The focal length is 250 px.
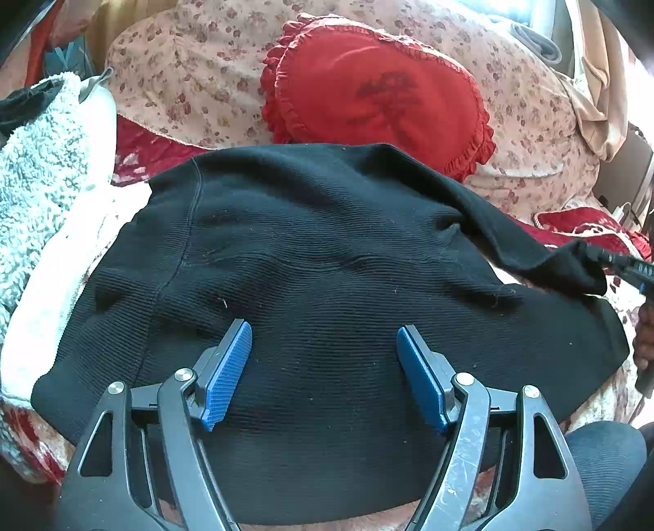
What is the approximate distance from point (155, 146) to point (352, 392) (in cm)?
41.4

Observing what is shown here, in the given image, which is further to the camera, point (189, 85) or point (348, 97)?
point (189, 85)

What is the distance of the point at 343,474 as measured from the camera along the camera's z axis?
2.92 inches

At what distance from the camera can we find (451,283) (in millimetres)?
142

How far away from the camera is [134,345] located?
9.1 centimetres

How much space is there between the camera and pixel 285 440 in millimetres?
83

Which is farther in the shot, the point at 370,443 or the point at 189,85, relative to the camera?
the point at 189,85

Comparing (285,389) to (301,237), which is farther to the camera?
(301,237)

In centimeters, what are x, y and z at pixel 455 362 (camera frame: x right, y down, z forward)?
(6.9, 5.0, 11.2)

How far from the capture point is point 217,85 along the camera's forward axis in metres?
0.377

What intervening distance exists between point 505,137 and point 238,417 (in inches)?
28.22

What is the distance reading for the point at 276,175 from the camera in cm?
17.9

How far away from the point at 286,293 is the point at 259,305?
0.050 feet

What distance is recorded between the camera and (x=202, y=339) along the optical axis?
10.4 centimetres

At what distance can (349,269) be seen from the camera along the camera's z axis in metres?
0.140

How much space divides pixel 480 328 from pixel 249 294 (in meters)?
0.134

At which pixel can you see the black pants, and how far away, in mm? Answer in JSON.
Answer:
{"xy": [327, 286], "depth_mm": 132}

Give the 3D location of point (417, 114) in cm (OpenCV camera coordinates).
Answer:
(14.6, -23.8, 32.1)
